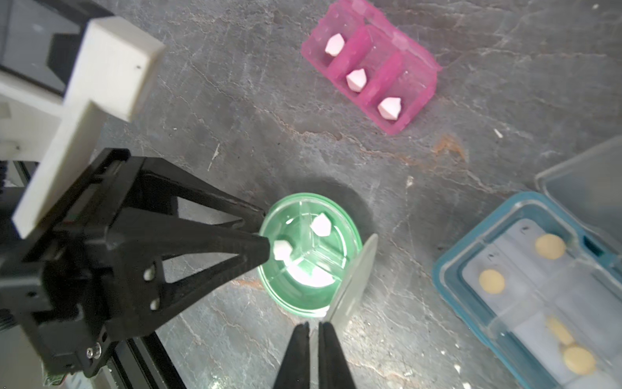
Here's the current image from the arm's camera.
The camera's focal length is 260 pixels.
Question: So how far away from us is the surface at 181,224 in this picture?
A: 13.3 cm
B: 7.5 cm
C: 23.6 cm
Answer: A

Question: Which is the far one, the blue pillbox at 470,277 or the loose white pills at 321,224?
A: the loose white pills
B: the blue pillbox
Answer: A

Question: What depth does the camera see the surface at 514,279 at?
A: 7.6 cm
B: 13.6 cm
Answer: B

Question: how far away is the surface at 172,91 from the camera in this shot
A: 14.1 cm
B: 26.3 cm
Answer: B

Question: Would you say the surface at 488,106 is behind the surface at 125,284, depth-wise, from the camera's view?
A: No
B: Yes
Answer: B

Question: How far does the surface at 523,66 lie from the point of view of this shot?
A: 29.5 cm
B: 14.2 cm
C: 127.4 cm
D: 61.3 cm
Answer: B

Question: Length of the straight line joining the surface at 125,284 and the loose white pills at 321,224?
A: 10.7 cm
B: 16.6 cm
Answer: A

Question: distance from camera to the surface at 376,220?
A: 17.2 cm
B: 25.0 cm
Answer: A

